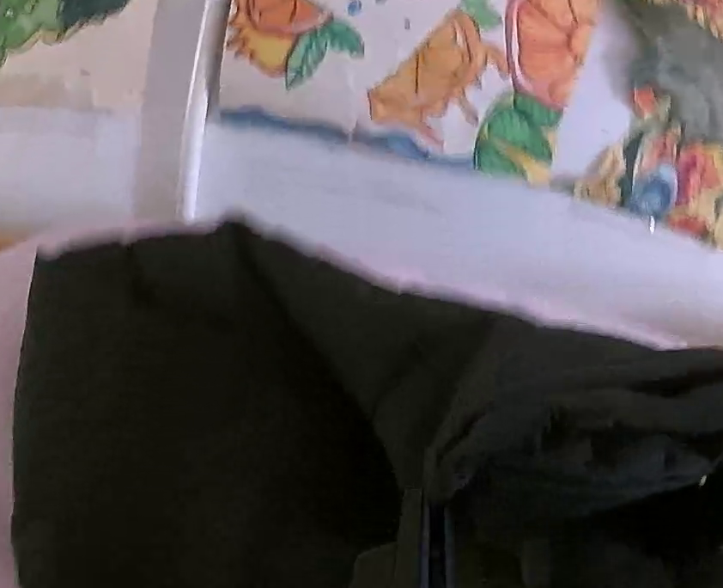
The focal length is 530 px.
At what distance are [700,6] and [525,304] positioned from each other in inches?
11.53

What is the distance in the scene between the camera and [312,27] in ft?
1.06

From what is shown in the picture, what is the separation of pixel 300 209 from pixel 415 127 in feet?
0.36

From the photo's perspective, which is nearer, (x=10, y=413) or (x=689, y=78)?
(x=10, y=413)

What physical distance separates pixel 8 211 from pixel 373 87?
0.33m

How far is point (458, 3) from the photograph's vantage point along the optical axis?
323 millimetres

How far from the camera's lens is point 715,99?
0.35m

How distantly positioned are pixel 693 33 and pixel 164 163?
0.43 m

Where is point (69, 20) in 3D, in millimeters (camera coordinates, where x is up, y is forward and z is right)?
(208, 309, -220)

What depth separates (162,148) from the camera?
0.37m

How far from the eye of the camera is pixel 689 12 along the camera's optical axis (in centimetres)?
31.5

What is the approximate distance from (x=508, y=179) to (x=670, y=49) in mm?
177

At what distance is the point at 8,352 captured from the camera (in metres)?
0.21

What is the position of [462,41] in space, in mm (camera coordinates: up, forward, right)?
(179, 336, 65)

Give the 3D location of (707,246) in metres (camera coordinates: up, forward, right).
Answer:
(0.057, 0.433, 0.333)

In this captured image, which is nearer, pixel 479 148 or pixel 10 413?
pixel 10 413

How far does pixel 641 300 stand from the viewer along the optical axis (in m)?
0.47

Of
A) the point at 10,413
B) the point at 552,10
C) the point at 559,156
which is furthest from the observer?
the point at 559,156

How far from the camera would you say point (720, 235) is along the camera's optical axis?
16.81 inches

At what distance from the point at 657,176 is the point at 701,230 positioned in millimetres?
82

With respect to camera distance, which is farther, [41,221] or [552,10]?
[41,221]

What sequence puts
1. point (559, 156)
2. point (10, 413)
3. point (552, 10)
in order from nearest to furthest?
point (10, 413), point (552, 10), point (559, 156)

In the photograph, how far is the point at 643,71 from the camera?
0.35m
